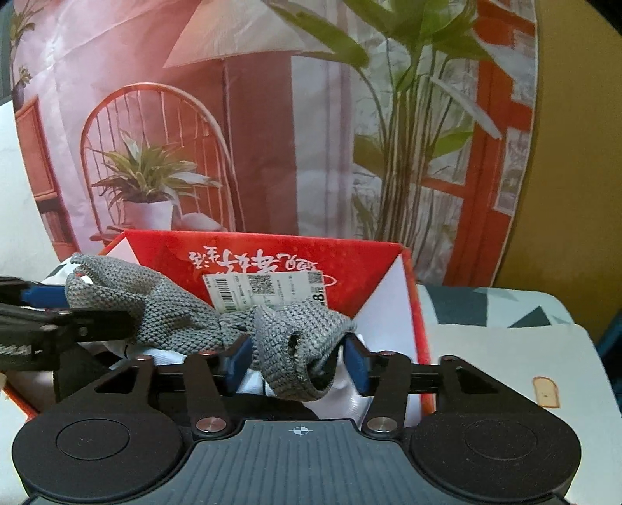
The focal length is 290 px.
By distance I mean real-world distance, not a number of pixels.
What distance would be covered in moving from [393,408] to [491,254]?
51.9 centimetres

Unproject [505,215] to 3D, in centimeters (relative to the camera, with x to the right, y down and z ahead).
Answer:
(36.4, -9.9, 40.5)

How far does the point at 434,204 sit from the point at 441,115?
148mm

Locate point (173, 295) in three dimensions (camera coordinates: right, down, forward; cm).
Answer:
(-10.1, 1.9, 22.1)

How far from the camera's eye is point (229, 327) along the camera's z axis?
215mm

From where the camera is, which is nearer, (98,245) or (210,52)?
(210,52)

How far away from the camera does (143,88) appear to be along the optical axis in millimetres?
399

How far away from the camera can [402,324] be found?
191 mm

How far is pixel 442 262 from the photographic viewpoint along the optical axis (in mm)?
484

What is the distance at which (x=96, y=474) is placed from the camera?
3.3 cm

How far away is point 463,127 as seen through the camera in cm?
34.7

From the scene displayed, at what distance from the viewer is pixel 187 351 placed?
0.667 ft

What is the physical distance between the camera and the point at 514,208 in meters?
0.392

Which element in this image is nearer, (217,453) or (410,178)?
(217,453)

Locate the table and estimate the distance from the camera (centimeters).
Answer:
[505,349], 28.6 centimeters

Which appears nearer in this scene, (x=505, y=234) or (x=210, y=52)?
(x=210, y=52)

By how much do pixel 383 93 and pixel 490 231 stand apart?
299 millimetres

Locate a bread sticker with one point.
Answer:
(545, 392)

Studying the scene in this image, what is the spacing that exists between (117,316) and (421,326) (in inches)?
8.26
